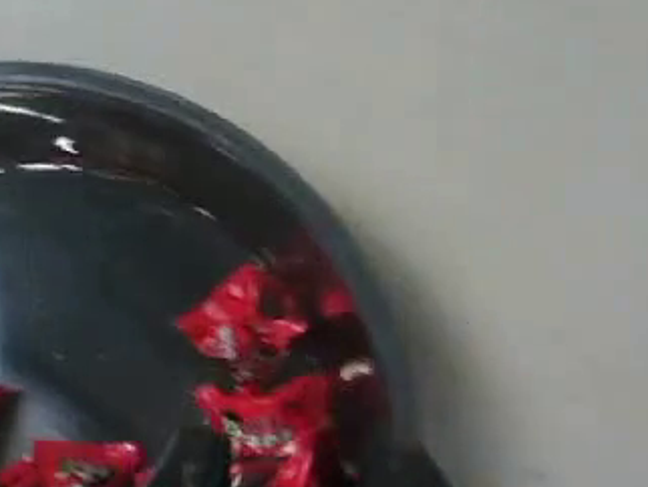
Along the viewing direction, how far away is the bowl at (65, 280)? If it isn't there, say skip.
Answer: Close to 30.5 centimeters.
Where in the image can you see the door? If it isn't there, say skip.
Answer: skip
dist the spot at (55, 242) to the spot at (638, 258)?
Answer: Somewhere around 18.3 centimeters.
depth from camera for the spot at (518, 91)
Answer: Around 32.5 centimeters.
